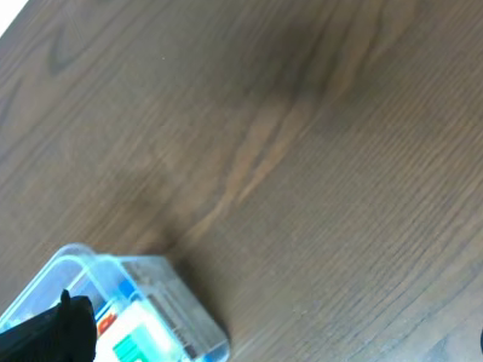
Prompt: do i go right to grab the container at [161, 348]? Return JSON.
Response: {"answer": false}

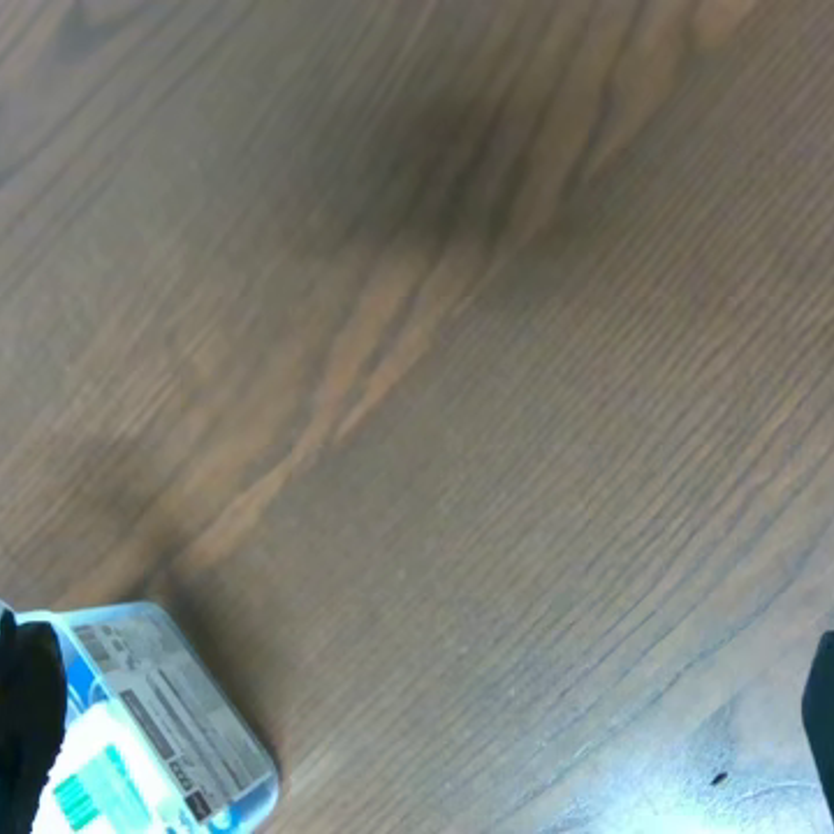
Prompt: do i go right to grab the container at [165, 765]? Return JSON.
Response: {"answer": false}

